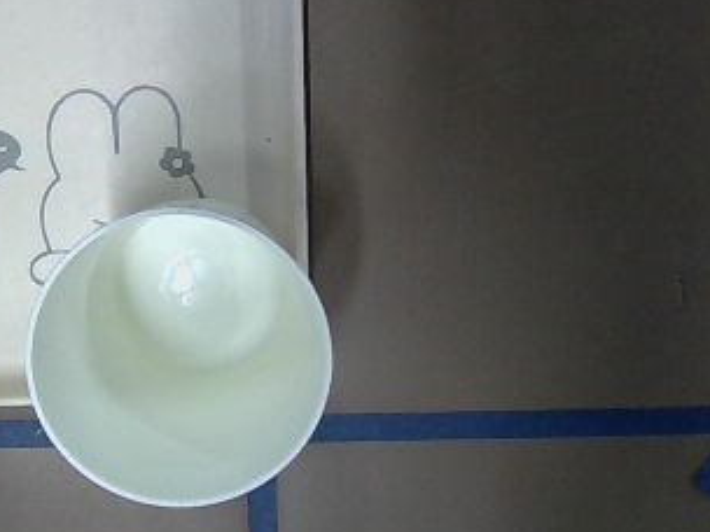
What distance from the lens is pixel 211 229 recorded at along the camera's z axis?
1.114 ft

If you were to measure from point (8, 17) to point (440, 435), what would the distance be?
0.192 meters

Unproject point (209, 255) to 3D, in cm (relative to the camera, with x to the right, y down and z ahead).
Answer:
(-4.7, -0.3, 34.2)

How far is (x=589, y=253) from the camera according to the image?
1.157 ft

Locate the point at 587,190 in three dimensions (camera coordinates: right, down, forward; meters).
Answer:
(0.073, -0.024, 0.348)

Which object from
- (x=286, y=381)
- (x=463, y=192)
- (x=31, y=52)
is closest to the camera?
(x=286, y=381)

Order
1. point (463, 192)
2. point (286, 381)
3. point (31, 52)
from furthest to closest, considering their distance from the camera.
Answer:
point (463, 192) → point (31, 52) → point (286, 381)

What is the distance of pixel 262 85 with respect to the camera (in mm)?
332

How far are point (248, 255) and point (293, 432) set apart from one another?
0.271 ft

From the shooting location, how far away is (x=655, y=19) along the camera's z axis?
338 mm

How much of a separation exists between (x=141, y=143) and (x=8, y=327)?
0.075m

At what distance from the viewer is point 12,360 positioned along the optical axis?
34.6cm

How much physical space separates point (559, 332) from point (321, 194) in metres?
0.090

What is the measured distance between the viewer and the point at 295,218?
0.340 meters

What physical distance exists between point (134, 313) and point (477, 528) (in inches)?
5.40

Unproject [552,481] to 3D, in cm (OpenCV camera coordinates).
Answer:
(6.6, 7.3, 36.9)

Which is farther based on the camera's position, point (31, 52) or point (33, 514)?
point (33, 514)

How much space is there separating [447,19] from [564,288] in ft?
0.308

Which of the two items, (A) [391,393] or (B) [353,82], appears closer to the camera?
(B) [353,82]

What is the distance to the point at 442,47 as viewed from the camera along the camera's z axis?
13.18 inches

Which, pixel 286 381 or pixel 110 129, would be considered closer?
pixel 286 381

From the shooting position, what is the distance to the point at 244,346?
347 mm

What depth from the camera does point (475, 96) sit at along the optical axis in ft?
1.113
